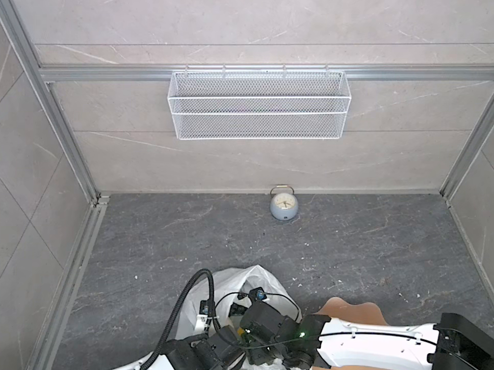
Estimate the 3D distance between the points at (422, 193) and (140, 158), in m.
0.93
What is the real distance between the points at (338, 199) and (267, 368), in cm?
63.6
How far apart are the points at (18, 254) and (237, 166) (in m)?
0.64
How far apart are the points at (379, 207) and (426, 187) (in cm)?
20.6
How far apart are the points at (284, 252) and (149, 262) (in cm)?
39.0
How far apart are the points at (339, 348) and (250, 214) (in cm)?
66.3
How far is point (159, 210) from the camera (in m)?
1.19
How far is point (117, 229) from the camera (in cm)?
114.4
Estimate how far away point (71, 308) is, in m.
0.98
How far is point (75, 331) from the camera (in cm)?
92.9
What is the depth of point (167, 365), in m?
0.57
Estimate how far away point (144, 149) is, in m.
1.14
